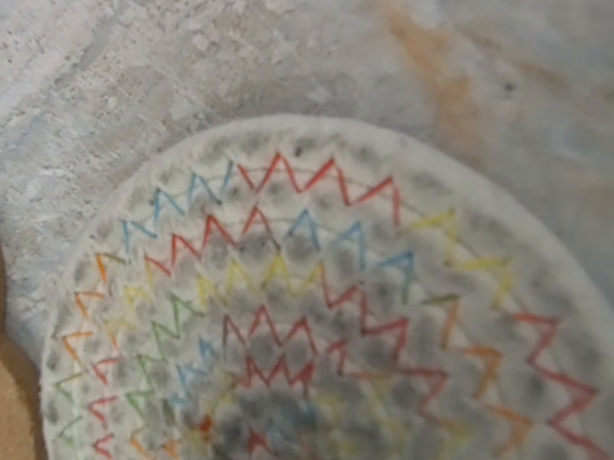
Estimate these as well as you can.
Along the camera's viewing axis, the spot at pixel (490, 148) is 9.2 centimeters out.
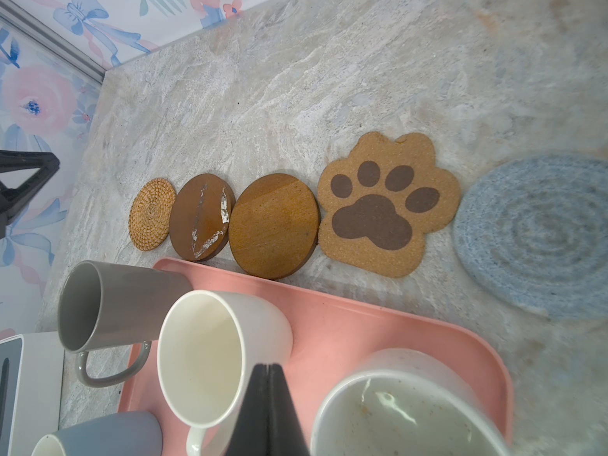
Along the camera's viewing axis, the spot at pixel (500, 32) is 24.5 centimeters out.
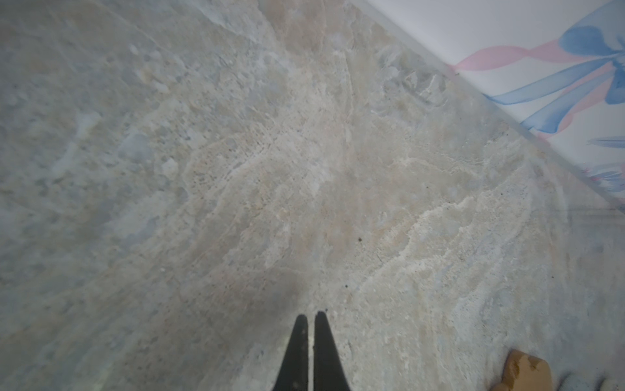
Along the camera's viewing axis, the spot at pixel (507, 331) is 19.2 centimeters out.
